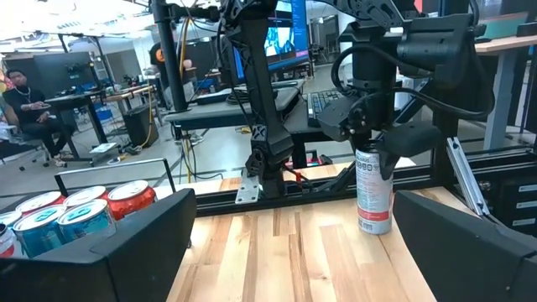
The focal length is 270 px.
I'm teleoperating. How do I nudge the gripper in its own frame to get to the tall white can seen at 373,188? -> Measured from the fingertips in the end effector's frame, the tall white can seen at 373,188 lies 15.3 cm right, 14.5 cm down and 29.3 cm forward.
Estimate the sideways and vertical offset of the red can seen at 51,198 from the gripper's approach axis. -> The alignment correction needed for the red can seen at 51,198 in the end effector's frame is 33.6 cm left and 14.3 cm down.
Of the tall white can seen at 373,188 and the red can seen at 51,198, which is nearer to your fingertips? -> The fingertips lie closer to one of the tall white can seen at 373,188 and the red can seen at 51,198: the tall white can.
